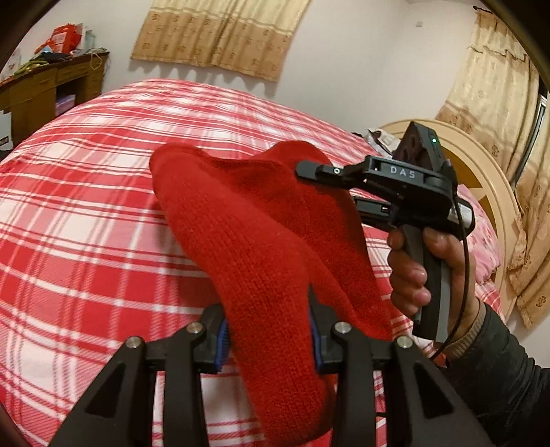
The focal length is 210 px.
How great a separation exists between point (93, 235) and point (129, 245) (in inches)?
2.00

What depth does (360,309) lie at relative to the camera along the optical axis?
170 millimetres

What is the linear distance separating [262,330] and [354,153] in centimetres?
96.2

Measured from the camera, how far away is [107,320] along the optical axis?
132 mm

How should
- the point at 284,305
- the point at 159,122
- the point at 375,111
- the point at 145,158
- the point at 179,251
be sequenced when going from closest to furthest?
1. the point at 284,305
2. the point at 179,251
3. the point at 145,158
4. the point at 159,122
5. the point at 375,111

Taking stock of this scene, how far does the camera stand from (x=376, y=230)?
1.344 feet

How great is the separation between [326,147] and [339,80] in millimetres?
1771

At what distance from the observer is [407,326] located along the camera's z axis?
0.808 ft

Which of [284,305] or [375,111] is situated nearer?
[284,305]

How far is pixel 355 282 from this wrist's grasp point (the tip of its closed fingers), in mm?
89

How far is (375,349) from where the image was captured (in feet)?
0.221

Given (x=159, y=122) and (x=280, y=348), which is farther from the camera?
(x=159, y=122)

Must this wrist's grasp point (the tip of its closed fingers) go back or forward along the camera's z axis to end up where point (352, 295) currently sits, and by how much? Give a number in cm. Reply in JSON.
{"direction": "forward", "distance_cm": 4.0}

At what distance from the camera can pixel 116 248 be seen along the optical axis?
0.182 meters

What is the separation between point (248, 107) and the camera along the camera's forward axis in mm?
780

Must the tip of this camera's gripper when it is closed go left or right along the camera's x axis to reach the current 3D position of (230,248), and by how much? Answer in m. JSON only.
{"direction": "left", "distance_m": 0.019}

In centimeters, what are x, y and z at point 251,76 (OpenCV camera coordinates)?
(-18.1, -156.9, 165.6)

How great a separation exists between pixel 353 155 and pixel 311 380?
93.6cm

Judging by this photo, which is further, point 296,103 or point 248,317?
point 296,103

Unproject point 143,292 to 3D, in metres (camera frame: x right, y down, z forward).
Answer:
(-0.118, 0.055, 0.168)

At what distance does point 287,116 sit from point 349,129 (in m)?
1.541

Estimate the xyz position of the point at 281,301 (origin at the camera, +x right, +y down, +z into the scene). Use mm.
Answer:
(5, 29, 89)

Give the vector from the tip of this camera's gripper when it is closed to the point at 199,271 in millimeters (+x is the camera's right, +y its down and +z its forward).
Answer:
(-73, 4, 79)

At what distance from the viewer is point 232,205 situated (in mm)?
119

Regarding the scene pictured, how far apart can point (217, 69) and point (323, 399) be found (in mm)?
2293

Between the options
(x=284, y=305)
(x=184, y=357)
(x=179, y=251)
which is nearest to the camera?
(x=184, y=357)

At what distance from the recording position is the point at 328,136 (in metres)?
0.933
